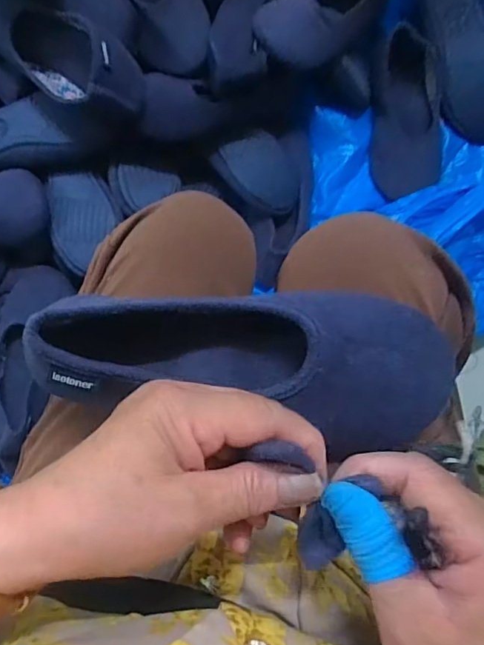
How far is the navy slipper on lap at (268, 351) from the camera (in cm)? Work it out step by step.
Edges: (34, 375), (456, 375)
True size across the line of sight ≈ 25.0 cm
Apparent size = 456 - 34 = 422 px
Focal length ≈ 520 px
Depth = focal length * true size / apparent size = 520 * 25.0 / 422 = 30.8 cm
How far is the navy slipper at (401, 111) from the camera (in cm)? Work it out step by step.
Edges: (405, 22), (405, 196)
True size across the line of sight ≈ 24.9 cm
Apparent size = 196 - 22 = 174 px
Depth = focal length * true size / apparent size = 520 * 24.9 / 174 = 74.4 cm
